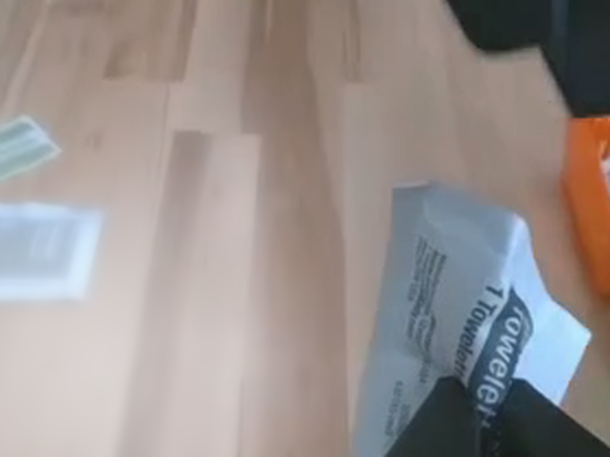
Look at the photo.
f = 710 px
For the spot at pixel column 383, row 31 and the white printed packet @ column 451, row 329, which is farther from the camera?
the spot at pixel column 383, row 31

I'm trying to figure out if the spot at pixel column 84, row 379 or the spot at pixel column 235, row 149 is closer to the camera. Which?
the spot at pixel column 84, row 379

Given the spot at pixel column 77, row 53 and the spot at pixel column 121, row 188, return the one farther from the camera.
the spot at pixel column 77, row 53

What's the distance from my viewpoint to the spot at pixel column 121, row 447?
275 mm

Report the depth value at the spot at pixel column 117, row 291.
323 mm

